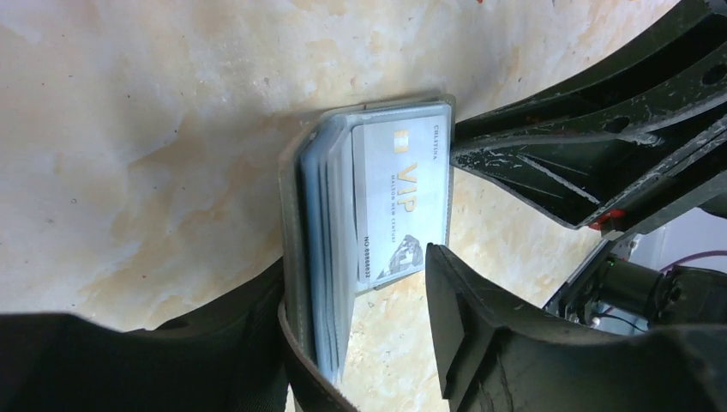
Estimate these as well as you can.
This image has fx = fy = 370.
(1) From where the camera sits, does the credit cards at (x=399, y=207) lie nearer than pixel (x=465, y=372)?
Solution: No.
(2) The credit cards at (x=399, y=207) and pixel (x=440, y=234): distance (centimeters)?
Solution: Straight line: 4.3 centimeters.
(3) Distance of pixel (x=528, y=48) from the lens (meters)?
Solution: It's about 0.254 meters away.
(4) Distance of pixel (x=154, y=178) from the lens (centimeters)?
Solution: Pixel (x=154, y=178) sits about 13.0 centimeters away.
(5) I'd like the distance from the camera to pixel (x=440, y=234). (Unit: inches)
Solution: 8.8 inches, roughly.
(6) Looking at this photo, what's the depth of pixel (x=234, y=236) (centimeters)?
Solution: About 15.5 centimeters from the camera.
